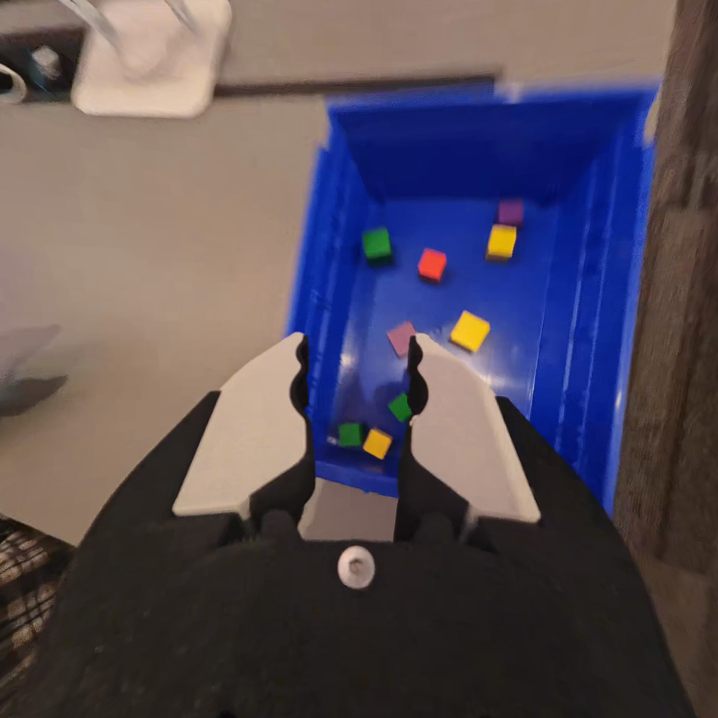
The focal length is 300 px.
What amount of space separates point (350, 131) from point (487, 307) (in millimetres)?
192

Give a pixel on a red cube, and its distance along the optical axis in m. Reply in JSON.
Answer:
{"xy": [432, 265], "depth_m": 0.280}

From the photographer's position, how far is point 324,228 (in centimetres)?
24.6

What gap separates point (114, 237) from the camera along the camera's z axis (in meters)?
0.400

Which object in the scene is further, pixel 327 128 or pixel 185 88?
pixel 185 88

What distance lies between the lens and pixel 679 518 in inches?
32.56

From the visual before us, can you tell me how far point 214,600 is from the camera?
4.5 centimetres

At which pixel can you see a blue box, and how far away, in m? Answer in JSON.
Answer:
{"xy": [582, 310], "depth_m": 0.216}

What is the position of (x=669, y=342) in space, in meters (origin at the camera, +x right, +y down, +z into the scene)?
(0.898, -0.048, 0.870)

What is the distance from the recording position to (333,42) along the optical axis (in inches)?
13.76

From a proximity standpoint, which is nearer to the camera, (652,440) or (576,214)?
(576,214)

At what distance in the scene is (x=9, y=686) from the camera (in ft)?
1.026

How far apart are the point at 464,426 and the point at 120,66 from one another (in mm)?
649

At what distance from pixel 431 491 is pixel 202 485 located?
50 millimetres

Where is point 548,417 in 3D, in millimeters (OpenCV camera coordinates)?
(150, 46, 238)

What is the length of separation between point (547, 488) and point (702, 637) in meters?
1.328

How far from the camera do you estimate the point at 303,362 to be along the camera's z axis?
0.399 ft

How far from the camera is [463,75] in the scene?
312mm

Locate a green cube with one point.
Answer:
(399,407)

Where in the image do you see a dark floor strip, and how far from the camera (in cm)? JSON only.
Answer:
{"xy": [676, 272], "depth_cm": 88.0}

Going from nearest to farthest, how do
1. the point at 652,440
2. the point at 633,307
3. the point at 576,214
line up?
the point at 633,307 → the point at 576,214 → the point at 652,440
